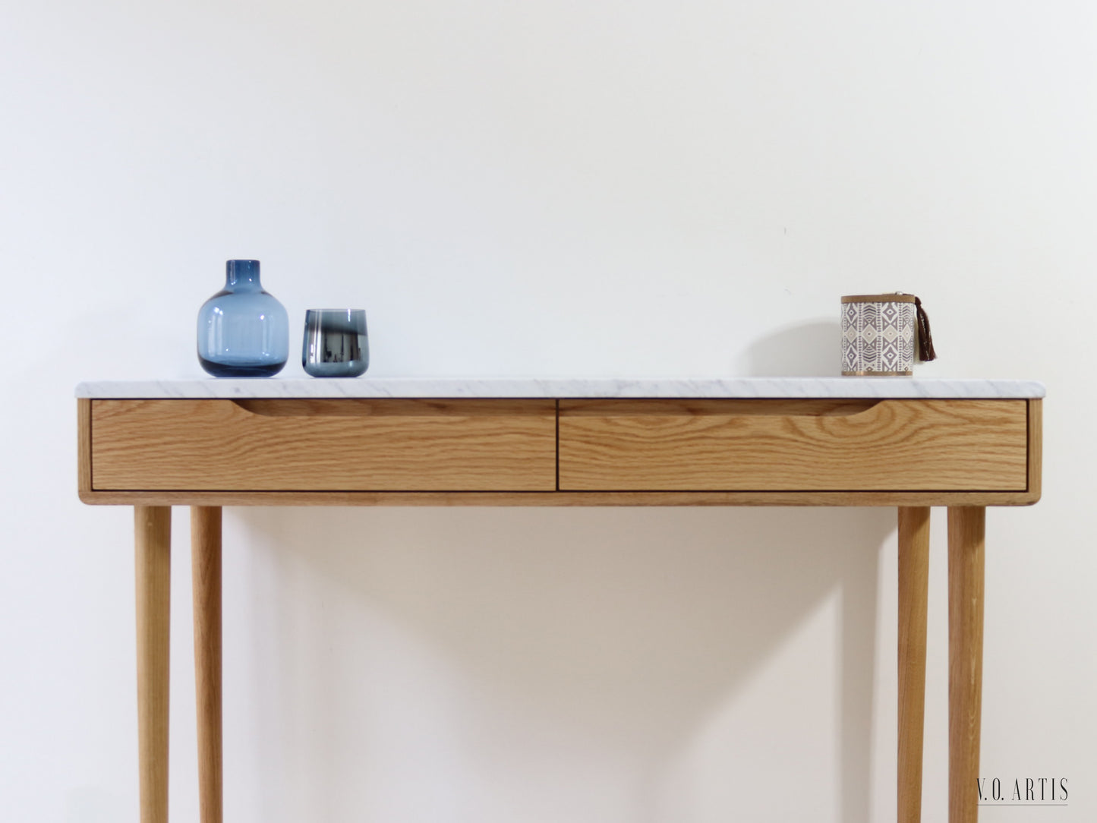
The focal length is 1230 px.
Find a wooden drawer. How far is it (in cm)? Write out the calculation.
Location: (795, 446)
Edges: (562, 446), (1026, 446)
Size in the image = 1026 - 562 = 464 px
Physical size ≈ 49.2 cm
Distance from the camera = focal length × physical size / size in the image = 1230 × 49.2 / 464 = 130.4 cm
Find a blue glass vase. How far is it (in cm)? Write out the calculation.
Location: (243, 327)
Edges: (241, 260), (244, 376)
Size in the image = √((244 - 241)² + (376 - 260)²) = 116 px
Physical size ≈ 14.1 cm
Distance from the camera = focal length × physical size / size in the image = 1230 × 14.1 / 116 = 149.5 cm
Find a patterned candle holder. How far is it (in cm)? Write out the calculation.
Location: (877, 334)
Edges: (871, 376), (884, 294)
Size in the image = √((884 - 871)² + (376 - 294)²) = 83 px
Physical size ≈ 10.4 cm
Distance from the camera = focal length × physical size / size in the image = 1230 × 10.4 / 83 = 154.1 cm
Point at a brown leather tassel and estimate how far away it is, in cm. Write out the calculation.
Location: (924, 334)
Edges: (916, 297), (928, 359)
Size in the image = √((928 - 916)² + (359 - 297)²) = 63 px
Physical size ≈ 8.2 cm
Distance from the camera = focal length × physical size / size in the image = 1230 × 8.2 / 63 = 160.1 cm
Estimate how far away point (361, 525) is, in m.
1.70
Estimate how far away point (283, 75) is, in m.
1.69
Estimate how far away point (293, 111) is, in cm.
169.0
